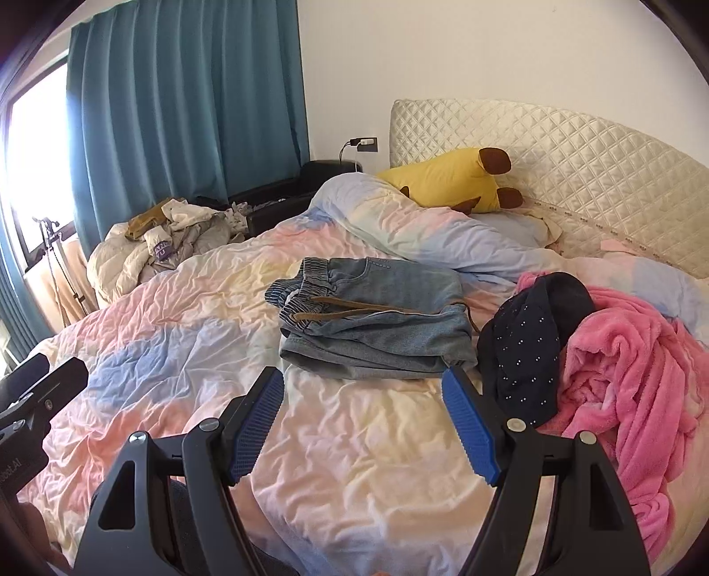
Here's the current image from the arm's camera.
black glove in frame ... No
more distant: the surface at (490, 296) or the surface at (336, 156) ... The surface at (336, 156)
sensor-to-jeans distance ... 41cm
